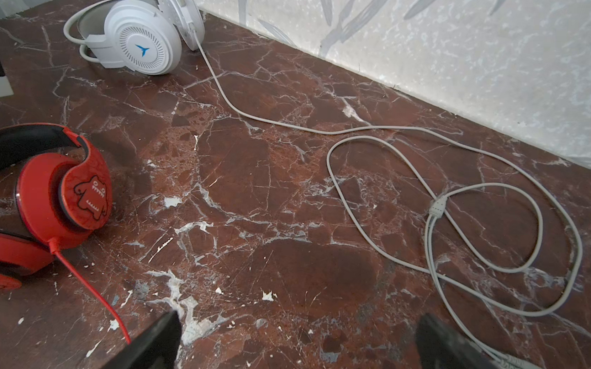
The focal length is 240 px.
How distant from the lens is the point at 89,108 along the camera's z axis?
14.22 inches

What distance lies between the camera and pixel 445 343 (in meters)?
0.075

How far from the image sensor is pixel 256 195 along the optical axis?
305mm

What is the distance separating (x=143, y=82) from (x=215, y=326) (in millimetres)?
377

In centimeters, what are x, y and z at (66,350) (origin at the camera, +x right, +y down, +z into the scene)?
(-20.2, 13.7, 21.0)

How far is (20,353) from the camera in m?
0.207

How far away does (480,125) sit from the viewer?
40.4 centimetres

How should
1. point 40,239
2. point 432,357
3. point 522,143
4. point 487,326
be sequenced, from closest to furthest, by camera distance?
point 432,357 < point 40,239 < point 487,326 < point 522,143

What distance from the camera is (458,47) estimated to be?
1.275 feet

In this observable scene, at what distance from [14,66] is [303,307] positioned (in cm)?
58.3

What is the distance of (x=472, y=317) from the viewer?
24.9 centimetres

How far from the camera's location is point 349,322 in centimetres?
23.9

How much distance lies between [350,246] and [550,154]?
370 millimetres

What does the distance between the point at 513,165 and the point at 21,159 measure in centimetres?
67.8

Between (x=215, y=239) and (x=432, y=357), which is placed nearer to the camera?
(x=432, y=357)

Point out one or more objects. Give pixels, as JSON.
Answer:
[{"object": "cable", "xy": [84, 284]}]

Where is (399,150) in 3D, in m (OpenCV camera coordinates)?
(0.155, -0.047, 0.363)

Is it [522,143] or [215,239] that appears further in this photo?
[522,143]
